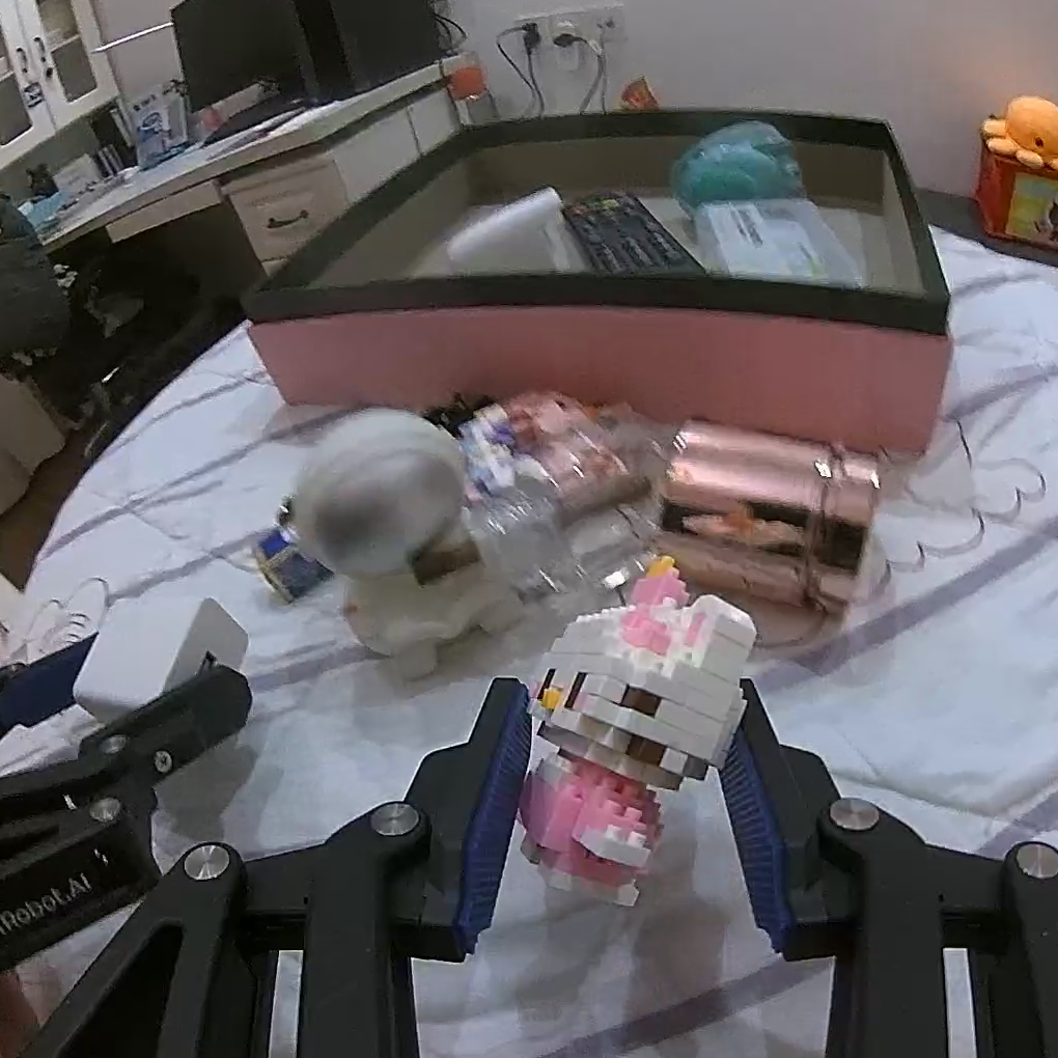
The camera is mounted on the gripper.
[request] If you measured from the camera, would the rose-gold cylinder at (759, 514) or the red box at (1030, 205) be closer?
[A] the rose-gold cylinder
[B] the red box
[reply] A
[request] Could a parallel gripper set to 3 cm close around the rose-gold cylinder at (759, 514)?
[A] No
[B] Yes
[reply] A
